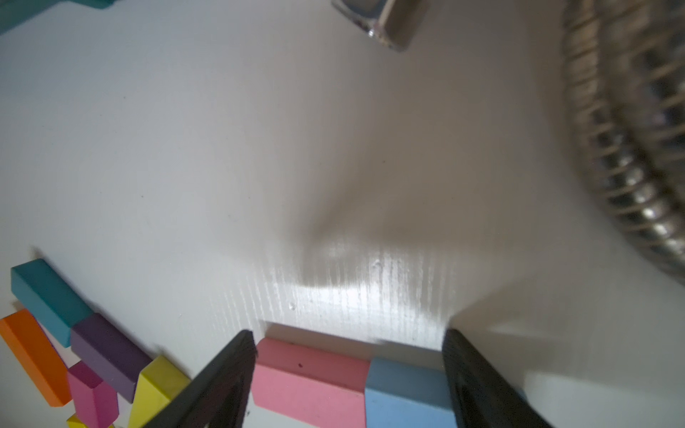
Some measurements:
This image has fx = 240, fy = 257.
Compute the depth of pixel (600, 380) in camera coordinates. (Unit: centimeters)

8.4 cm.

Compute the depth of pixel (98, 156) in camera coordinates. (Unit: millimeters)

122 mm.

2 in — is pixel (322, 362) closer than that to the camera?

No.

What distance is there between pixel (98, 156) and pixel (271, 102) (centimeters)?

10.5 cm.

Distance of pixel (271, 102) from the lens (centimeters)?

8.8 cm.

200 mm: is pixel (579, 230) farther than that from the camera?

No.

